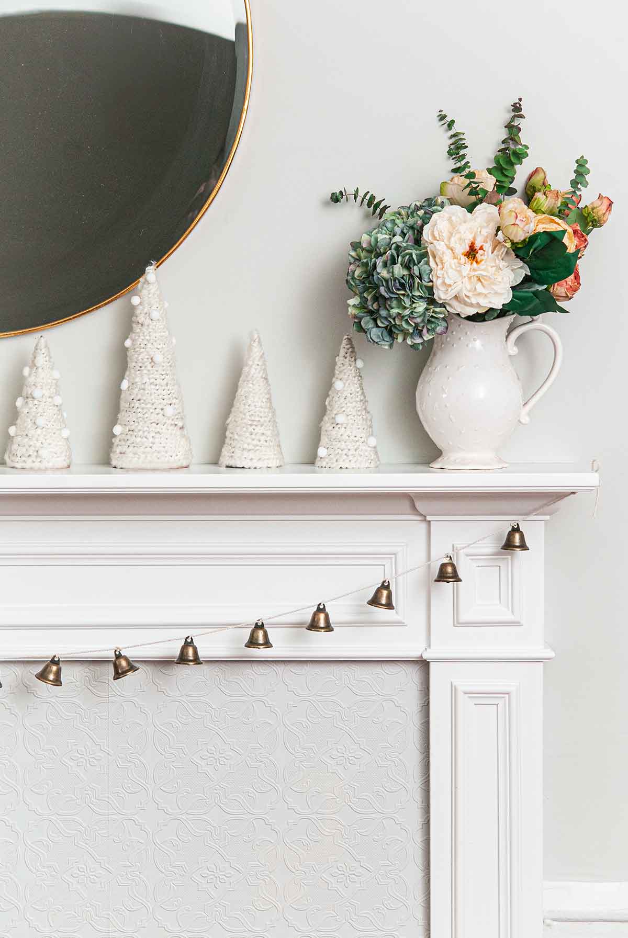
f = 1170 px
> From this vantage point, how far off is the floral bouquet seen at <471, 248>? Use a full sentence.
In camera coordinates, the floral bouquet seen at <471, 248> has a depth of 159.3 centimeters.
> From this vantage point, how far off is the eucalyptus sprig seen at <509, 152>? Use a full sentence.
In camera coordinates, the eucalyptus sprig seen at <509, 152> has a depth of 170.4 centimeters.
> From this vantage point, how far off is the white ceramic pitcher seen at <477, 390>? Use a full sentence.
In camera coordinates, the white ceramic pitcher seen at <477, 390> has a depth of 164.6 centimeters.
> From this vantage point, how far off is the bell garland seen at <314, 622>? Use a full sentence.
In camera coordinates, the bell garland seen at <314, 622> has a depth of 165.6 centimeters.
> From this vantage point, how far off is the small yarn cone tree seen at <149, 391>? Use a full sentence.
In camera coordinates, the small yarn cone tree seen at <149, 391> has a depth of 168.1 centimeters.
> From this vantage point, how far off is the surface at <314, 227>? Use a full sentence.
In camera coordinates, the surface at <314, 227> has a depth of 177.5 centimeters.
